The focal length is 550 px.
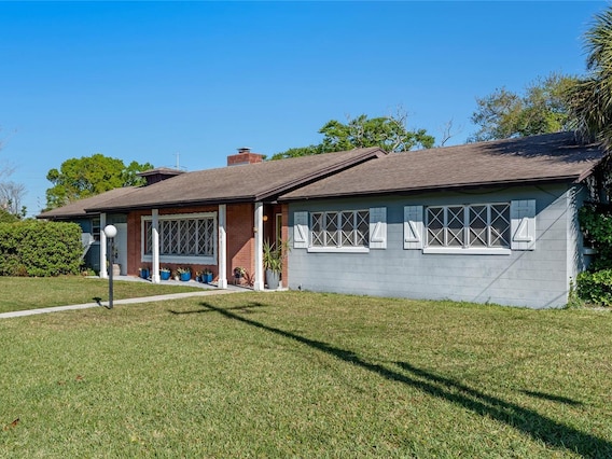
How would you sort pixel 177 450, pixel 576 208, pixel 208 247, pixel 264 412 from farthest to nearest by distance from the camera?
pixel 208 247 → pixel 576 208 → pixel 264 412 → pixel 177 450

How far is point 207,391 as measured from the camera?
18.4ft

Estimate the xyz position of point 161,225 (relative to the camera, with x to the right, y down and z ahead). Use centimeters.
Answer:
(-542, -14, 2081)

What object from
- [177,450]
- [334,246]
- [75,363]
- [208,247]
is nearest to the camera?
[177,450]

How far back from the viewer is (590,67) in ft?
38.3

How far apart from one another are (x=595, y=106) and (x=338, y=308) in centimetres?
675

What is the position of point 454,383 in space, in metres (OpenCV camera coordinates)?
(1.57, 1.62, 5.86)

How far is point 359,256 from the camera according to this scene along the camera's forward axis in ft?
47.7

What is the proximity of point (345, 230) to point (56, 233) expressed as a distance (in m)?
12.8

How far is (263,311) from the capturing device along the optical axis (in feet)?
37.5

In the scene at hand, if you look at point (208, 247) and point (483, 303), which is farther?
point (208, 247)

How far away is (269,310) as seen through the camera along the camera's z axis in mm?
11600

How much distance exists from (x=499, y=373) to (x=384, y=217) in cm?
793

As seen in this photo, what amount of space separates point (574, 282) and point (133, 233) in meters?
16.3

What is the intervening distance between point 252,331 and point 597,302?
713cm

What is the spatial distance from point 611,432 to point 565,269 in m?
7.27

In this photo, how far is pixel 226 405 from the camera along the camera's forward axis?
204 inches

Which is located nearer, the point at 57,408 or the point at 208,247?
the point at 57,408

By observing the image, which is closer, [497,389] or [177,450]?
[177,450]

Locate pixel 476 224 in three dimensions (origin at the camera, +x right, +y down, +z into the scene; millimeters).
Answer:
(3862, -110, 12517)

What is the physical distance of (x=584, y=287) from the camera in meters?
11.3

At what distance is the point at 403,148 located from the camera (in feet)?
126

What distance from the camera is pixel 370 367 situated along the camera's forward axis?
6510 mm
